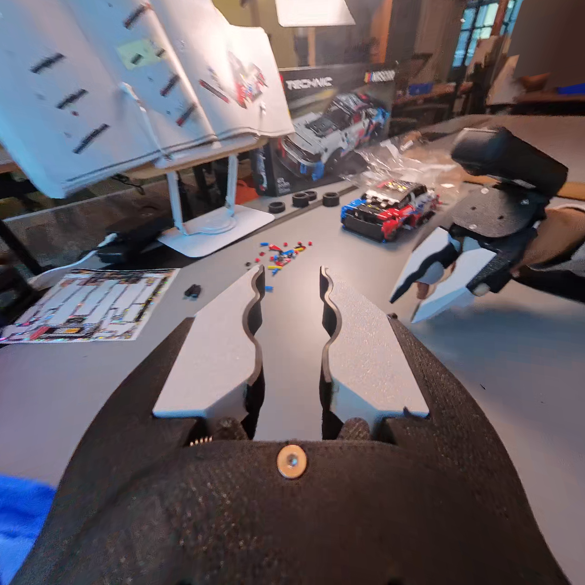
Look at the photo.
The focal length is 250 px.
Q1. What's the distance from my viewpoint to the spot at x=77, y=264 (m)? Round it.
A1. ~0.46m

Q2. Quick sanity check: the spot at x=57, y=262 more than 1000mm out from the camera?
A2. yes

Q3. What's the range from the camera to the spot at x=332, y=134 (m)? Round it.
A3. ~0.66m

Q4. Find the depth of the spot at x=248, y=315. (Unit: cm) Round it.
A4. ~10cm

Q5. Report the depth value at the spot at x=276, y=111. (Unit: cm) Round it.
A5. ~54cm

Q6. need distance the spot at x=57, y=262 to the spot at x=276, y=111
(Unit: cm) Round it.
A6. ~220cm

